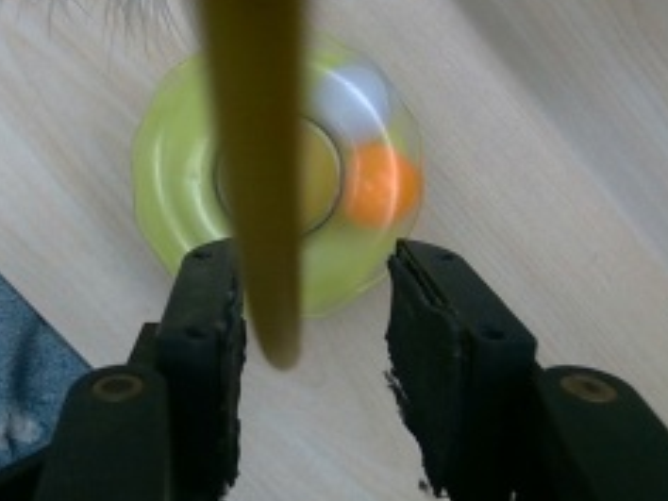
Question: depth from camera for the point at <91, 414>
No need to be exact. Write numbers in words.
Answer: sixty-four millimetres

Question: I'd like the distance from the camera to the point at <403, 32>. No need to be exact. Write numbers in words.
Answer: two hundred twenty-nine millimetres

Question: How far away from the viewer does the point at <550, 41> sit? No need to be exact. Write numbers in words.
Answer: two hundred thirty-six millimetres

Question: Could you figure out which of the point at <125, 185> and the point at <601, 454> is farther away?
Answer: the point at <125, 185>

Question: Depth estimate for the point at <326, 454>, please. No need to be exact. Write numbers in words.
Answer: two hundred forty-six millimetres

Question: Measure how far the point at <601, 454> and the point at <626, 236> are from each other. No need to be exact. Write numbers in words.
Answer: two hundred six millimetres

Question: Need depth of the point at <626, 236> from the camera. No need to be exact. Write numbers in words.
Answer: two hundred forty-nine millimetres

